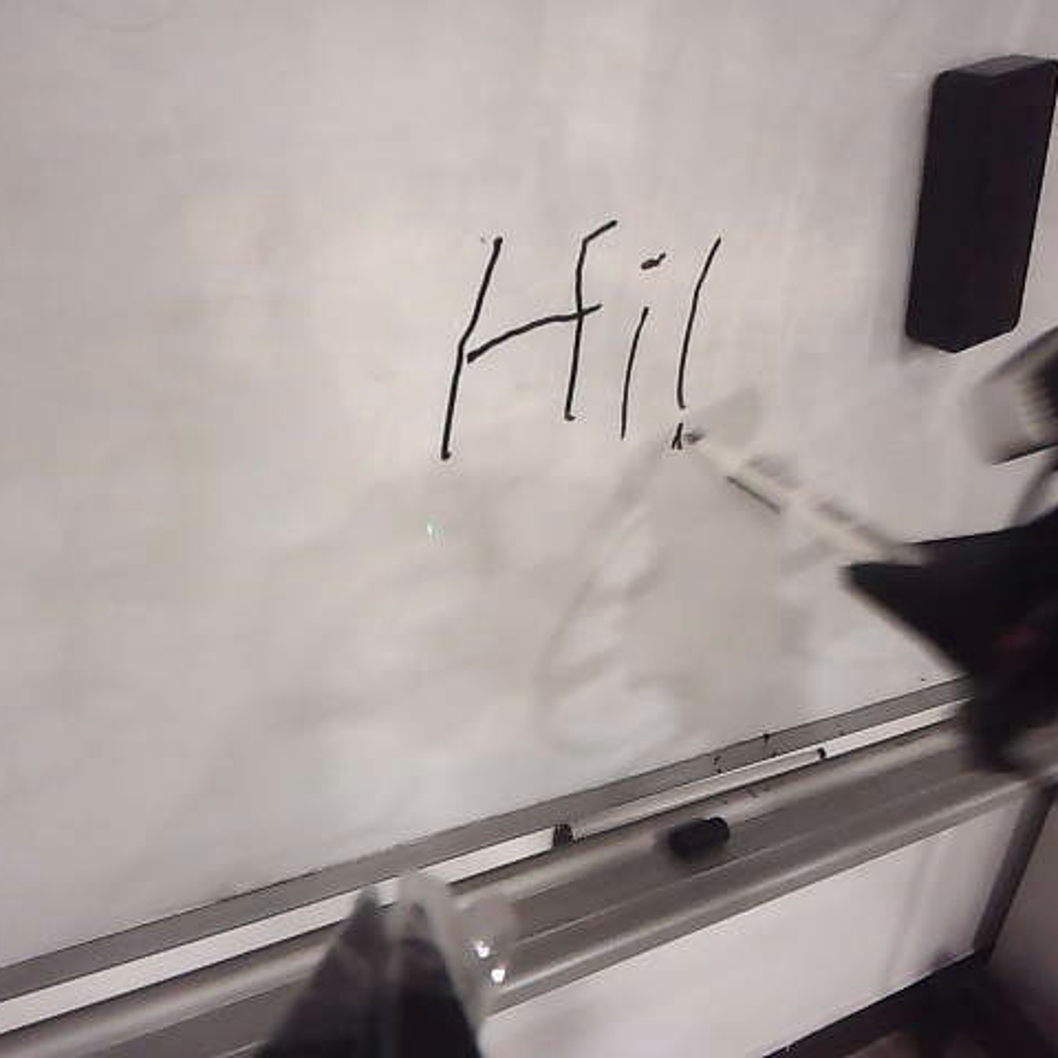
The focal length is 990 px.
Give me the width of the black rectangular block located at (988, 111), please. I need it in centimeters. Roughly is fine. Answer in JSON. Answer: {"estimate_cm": 5}
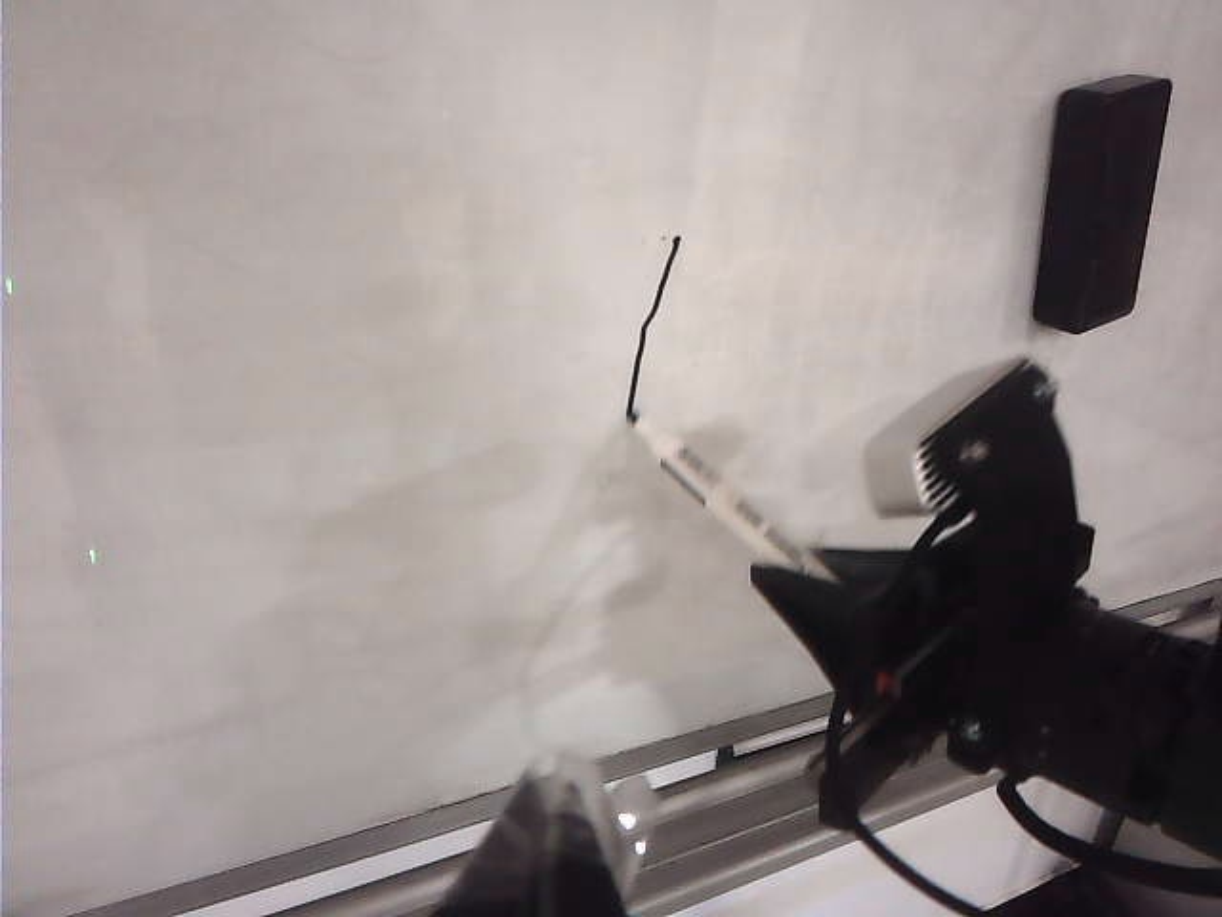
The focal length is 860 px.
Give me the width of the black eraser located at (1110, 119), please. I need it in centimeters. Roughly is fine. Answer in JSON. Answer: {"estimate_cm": 6}
